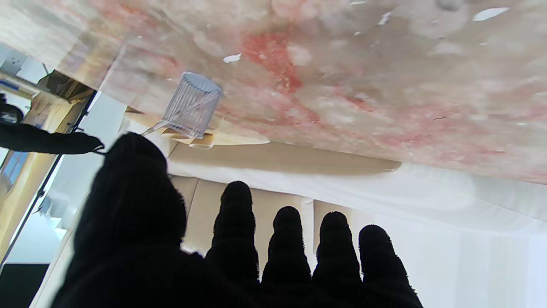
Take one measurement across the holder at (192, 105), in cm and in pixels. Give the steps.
Actual span: about 8.0 cm
Opposite edges: (173, 96), (212, 114)
Span in the image = sqrt((212 - 173)^2 + (114 - 96)^2) = 43 px
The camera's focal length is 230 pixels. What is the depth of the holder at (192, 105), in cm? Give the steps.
Distance = focal length * actual span / span in the image = 230 * 8.0 / 43 = 42.8 cm
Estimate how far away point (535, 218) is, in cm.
39.4
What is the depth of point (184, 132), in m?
0.461
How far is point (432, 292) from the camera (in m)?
0.410
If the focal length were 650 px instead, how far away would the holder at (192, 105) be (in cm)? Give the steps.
Distance = focal length * actual span / span in the image = 650 * 8.0 / 43 = 120.9 cm
